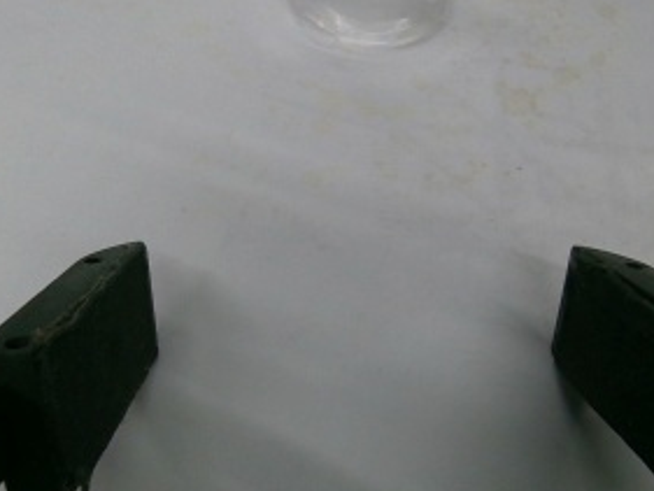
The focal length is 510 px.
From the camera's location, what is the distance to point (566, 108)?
0.140 metres

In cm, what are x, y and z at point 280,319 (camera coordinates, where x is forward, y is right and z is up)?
(10.8, -1.0, -1.6)

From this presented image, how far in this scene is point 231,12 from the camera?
0.151 metres

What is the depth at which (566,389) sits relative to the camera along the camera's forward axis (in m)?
0.104

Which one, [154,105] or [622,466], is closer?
[622,466]

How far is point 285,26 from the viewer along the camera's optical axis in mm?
149

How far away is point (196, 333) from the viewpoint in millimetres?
105

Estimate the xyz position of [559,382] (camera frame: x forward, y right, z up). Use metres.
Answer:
(0.105, 0.048, -0.028)

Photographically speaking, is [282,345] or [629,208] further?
[629,208]

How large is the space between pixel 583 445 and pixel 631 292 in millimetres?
40

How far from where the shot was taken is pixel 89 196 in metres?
0.119

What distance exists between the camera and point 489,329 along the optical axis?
109 millimetres

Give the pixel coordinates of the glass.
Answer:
(375, 5)

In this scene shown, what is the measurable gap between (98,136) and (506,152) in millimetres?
104

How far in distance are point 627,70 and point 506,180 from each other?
0.191 feet

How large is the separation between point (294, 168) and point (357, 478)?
7.2cm

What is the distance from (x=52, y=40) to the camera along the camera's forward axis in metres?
0.142

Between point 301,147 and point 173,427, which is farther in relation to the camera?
point 301,147
